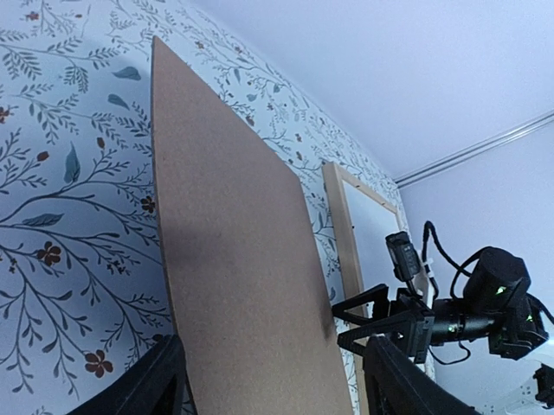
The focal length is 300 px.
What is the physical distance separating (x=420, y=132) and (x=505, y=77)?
300 millimetres

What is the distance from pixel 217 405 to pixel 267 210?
0.168 metres

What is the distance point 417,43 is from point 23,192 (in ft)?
2.109

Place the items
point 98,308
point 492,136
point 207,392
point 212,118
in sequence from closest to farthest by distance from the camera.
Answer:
point 207,392 → point 98,308 → point 212,118 → point 492,136

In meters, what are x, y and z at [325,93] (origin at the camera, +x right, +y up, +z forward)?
(0.109, 0.236, 0.600)

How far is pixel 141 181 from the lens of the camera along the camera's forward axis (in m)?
0.222

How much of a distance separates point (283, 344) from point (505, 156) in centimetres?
98.4

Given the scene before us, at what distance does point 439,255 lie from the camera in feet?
2.731

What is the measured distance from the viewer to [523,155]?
0.719m

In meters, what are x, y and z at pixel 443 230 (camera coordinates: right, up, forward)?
(0.551, -0.088, 0.853)

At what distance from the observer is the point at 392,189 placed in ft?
2.866

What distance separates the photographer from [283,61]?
0.515m

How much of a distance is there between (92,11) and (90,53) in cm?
6.5

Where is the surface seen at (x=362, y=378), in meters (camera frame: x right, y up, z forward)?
(0.127, -0.253, 0.364)

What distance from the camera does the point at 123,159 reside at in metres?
0.214

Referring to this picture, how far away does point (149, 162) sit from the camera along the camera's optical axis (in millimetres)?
234

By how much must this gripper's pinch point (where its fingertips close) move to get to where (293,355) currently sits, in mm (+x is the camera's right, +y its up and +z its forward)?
(13, -61, 104)

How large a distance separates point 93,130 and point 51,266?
0.110 m

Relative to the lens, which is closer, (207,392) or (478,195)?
(207,392)

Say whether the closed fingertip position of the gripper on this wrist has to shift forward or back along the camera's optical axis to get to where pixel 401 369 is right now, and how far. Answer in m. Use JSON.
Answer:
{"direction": "back", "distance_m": 0.026}

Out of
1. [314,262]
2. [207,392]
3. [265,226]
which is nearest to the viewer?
[207,392]

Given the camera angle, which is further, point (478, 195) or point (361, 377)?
point (478, 195)

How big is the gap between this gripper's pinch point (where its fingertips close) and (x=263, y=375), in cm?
7.2

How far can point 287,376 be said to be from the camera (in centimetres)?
17.7

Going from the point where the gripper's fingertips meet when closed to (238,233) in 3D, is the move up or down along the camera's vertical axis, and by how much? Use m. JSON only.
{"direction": "up", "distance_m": 0.033}

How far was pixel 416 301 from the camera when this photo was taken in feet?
0.959

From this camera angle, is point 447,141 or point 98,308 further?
point 447,141
